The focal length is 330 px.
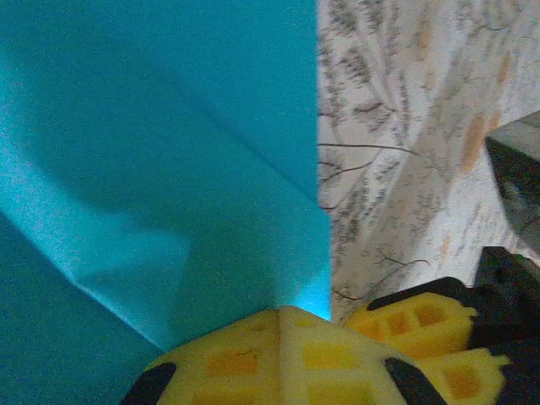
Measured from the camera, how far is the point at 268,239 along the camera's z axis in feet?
0.27

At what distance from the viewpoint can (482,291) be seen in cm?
12.6

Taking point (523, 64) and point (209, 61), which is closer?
point (209, 61)

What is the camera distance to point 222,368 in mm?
65

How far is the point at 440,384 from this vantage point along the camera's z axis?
10.1 centimetres

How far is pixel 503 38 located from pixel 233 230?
21.4cm

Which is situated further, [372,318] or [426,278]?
[426,278]

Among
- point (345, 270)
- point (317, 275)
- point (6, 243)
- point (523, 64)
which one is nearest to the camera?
point (6, 243)

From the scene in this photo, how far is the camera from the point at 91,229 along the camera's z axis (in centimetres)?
5.3

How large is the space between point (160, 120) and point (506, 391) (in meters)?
0.11

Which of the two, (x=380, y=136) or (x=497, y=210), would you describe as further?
(x=497, y=210)

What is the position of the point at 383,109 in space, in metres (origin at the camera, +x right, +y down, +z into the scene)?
(0.039, -0.032, 0.114)

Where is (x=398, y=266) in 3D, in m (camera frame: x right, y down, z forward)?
(0.064, 0.032, 0.163)

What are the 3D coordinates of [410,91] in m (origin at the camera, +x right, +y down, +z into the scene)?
(0.053, -0.042, 0.124)

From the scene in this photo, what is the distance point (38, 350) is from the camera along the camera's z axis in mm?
52

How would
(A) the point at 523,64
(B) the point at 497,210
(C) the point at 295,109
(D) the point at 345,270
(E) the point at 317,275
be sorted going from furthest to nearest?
(B) the point at 497,210
(A) the point at 523,64
(D) the point at 345,270
(E) the point at 317,275
(C) the point at 295,109

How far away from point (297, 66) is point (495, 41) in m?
0.17

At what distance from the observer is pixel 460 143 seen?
18.4cm

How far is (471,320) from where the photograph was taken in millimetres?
113

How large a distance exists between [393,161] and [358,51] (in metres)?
0.05

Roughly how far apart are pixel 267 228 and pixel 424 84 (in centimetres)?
9.6

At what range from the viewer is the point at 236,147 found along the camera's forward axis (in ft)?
0.23

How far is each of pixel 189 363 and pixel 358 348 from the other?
1.34 inches
